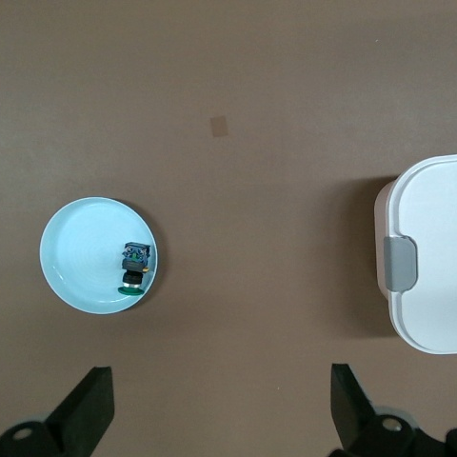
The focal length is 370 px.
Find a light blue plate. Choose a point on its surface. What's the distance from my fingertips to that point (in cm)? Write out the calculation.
Where the fingertips would meet: pixel (224, 372), depth ≈ 16.4 cm
Light blue plate: pixel (85, 237), depth ≈ 58.8 cm
Ahead = object depth - fingertip depth = 58.8 - 16.4 = 42.4 cm
Right of the fingertips ≈ -24.9 cm
Down from the fingertips ≈ -5.4 cm
Straight-line distance = √(ahead² + right² + down²) = √(42.4² + (-24.9)² + (-5.4)²) = 49.5 cm
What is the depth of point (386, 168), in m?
0.565
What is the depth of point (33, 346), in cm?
61.4
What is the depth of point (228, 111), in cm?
56.0
